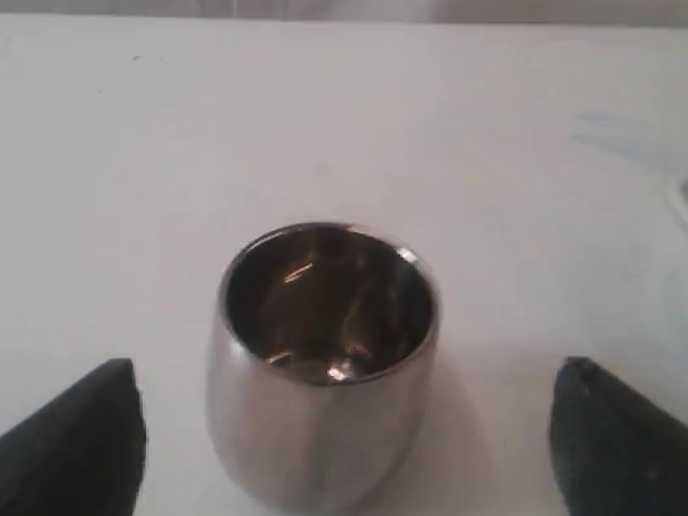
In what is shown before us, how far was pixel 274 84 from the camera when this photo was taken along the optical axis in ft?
1.541

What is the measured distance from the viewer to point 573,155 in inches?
16.77

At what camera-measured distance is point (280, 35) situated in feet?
1.775

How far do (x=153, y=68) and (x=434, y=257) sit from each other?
27.6 centimetres

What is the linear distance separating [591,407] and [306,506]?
127mm

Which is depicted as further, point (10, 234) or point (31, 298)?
point (10, 234)

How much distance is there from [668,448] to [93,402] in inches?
3.23

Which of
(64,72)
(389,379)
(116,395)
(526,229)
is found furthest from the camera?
(64,72)

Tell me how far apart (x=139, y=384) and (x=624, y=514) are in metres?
0.198

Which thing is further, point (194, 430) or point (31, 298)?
point (31, 298)

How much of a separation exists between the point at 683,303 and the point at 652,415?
10.31 inches

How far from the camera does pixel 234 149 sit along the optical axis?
1.291 feet

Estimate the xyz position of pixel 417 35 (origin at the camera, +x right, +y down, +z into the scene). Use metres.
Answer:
(0.067, -0.201, 0.565)

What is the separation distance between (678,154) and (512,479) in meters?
0.307

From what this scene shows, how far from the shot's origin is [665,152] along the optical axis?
0.443 metres

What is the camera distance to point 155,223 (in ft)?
1.079

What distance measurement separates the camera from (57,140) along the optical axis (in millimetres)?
382

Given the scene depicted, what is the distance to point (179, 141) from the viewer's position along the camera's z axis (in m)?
0.394

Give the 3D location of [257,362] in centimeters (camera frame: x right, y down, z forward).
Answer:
(-2.3, 2.8, 17.2)

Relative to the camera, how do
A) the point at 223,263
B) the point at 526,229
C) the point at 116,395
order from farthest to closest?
the point at 526,229 → the point at 223,263 → the point at 116,395

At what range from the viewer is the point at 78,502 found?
0.094 metres

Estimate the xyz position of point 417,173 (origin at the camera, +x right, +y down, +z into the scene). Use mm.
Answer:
(46, -52, 391)

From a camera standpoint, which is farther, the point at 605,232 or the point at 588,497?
the point at 605,232
